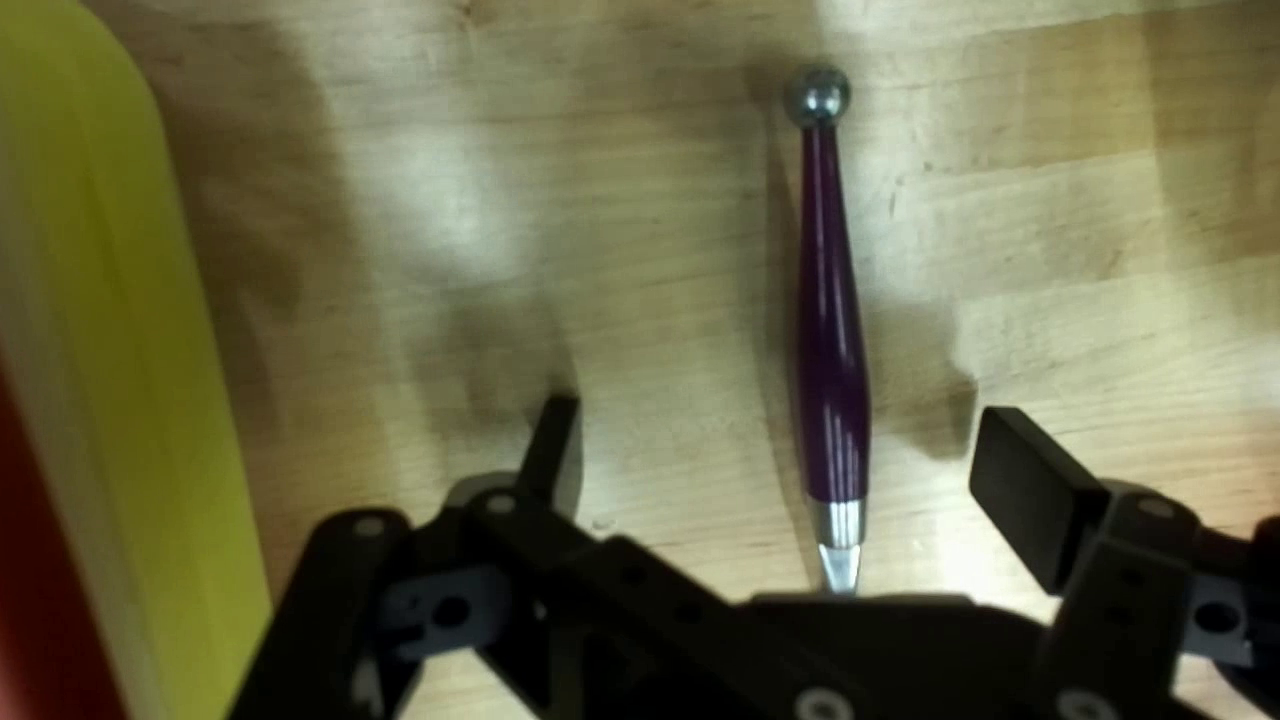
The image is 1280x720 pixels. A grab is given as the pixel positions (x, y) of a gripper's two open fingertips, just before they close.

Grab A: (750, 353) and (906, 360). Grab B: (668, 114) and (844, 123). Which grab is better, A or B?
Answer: A

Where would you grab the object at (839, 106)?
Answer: [[704, 406], [947, 345]]

